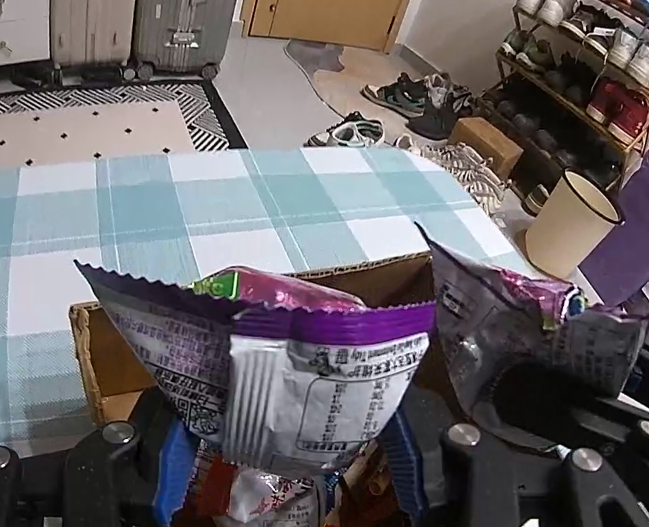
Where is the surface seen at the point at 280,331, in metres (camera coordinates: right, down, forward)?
(-0.008, 0.012, 0.076)

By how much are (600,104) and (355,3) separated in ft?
5.320

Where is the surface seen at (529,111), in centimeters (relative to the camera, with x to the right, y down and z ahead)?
(91.2, -65.2, 163.4)

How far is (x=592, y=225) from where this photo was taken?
3.971 ft

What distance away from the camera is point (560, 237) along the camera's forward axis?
4.326 feet

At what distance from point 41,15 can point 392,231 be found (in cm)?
152.6

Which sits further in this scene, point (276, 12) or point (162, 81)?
point (276, 12)

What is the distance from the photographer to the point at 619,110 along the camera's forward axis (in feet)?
3.977

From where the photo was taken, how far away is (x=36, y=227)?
32.5 cm

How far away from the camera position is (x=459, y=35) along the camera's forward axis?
2.152m

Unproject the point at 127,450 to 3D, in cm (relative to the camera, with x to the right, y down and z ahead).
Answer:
(-3.9, 3.8, 7.3)

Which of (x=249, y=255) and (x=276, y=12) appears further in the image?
(x=276, y=12)

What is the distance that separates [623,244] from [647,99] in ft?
1.806

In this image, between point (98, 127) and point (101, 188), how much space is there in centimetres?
108.6

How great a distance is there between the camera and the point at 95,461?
0.218 ft

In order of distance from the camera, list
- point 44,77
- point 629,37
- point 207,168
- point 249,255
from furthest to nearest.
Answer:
point 44,77, point 629,37, point 207,168, point 249,255

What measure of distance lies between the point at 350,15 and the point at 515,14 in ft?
3.700

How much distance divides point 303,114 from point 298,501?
5.410 feet

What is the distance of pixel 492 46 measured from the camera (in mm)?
1972

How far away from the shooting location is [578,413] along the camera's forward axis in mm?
140

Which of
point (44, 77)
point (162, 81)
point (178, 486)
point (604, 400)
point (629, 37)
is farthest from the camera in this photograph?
point (162, 81)

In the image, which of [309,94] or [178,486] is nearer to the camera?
[178,486]

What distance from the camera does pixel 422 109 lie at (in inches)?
73.16
